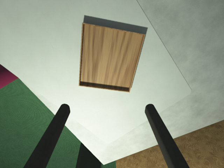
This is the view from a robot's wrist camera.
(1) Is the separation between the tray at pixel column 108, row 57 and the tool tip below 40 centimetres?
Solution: Yes
